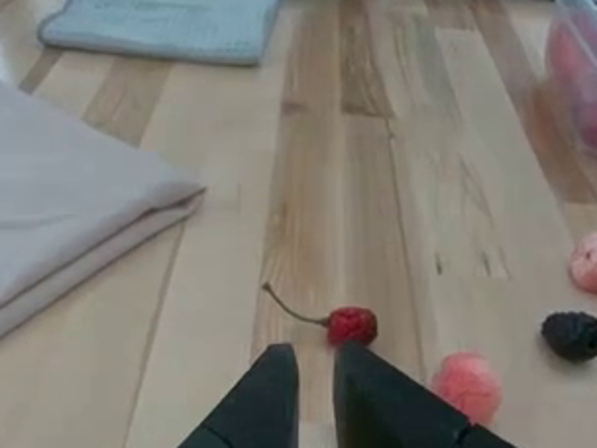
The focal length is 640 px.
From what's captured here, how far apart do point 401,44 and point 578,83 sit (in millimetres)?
173

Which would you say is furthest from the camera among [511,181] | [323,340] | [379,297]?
[511,181]

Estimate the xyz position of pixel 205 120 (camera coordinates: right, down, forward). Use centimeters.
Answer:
(-6.4, -7.0, 43.5)

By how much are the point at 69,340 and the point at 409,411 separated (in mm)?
228

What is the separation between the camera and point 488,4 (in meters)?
0.660

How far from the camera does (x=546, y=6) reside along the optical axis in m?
0.674

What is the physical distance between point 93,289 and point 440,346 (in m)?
0.165

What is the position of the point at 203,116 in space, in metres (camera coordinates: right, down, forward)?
(-0.066, -0.073, 0.438)

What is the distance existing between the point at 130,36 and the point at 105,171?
195 mm

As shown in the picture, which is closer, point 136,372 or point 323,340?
point 136,372

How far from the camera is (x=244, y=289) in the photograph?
309 millimetres

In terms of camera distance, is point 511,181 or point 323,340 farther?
point 511,181

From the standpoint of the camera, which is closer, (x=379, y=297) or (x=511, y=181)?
(x=379, y=297)

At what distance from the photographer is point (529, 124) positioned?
472 mm

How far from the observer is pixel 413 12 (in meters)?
0.629

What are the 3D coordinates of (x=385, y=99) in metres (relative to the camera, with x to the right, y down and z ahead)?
(0.063, -0.092, 0.483)

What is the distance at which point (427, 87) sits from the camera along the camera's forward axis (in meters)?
0.507

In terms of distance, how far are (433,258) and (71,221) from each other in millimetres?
190

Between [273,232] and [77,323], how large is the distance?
0.116 meters

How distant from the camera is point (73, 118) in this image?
1.312ft

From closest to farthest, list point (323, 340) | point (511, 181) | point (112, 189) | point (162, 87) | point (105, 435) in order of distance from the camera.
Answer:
point (105, 435)
point (323, 340)
point (112, 189)
point (511, 181)
point (162, 87)

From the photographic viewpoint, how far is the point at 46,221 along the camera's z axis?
0.325m

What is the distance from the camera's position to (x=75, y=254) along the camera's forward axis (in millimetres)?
304
